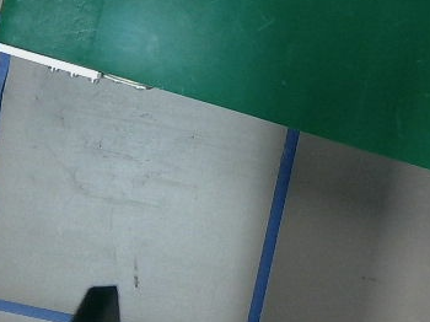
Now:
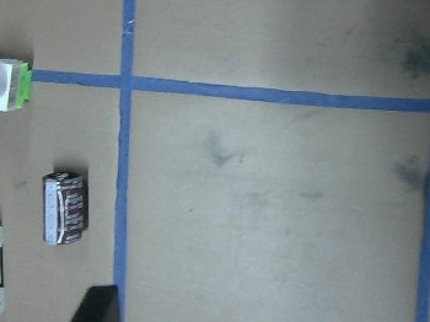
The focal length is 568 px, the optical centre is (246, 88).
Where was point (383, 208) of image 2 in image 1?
out of view
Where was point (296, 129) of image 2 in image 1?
out of view
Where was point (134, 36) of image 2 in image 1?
out of view
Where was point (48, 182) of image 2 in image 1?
out of view
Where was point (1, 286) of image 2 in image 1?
out of view
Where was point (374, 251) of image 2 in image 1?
out of view
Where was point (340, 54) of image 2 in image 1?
out of view
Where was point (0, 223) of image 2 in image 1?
out of view
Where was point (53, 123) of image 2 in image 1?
out of view
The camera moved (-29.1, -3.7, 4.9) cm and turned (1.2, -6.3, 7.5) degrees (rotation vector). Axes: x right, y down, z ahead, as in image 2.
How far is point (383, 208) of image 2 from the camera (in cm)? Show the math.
Same point in image 1: out of view, so can't triangulate
Depth ≈ 44.0 cm
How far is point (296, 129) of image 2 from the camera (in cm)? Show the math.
Same point in image 1: out of view, so can't triangulate
Depth ≈ 44.3 cm
